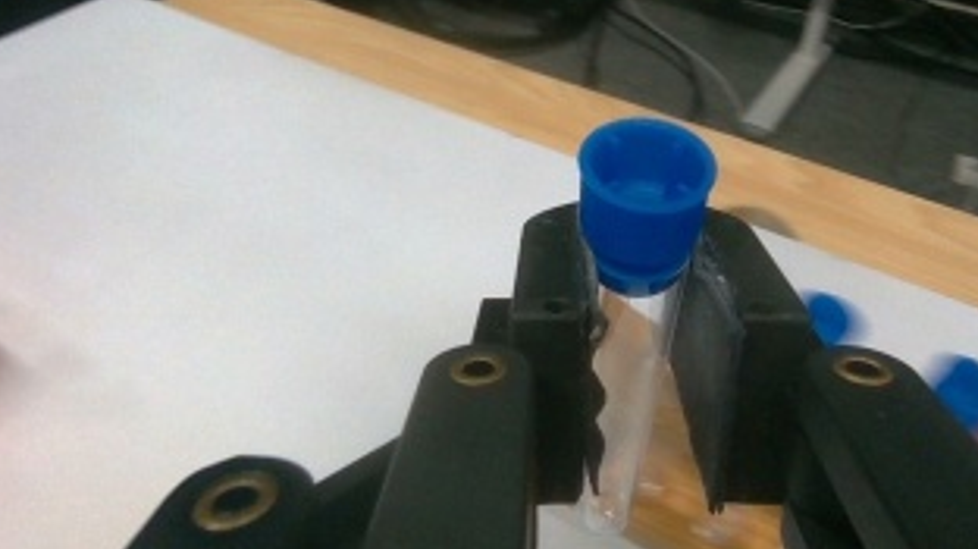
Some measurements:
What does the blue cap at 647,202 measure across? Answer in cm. Something like 1.3 cm.
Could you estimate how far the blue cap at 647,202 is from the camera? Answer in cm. It's 7.5 cm away.
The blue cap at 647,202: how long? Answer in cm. Maybe 2.0 cm.
